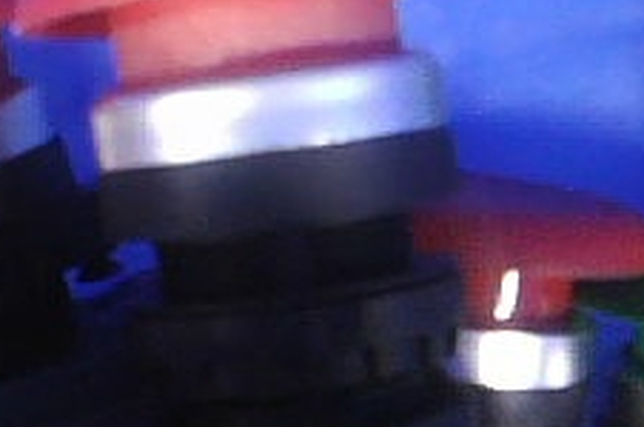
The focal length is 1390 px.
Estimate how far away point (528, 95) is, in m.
0.159
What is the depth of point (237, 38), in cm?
10.6
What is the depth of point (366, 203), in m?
0.104
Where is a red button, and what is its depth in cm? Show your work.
Location: (522, 240)
Opposite edges: (538, 186), (538, 325)
Apparent size = 325 − 186 = 139 px
True size ≈ 1.3 cm
Depth = focal length × true size ÷ apparent size = 1390 × 1.3 ÷ 139 = 13.0 cm
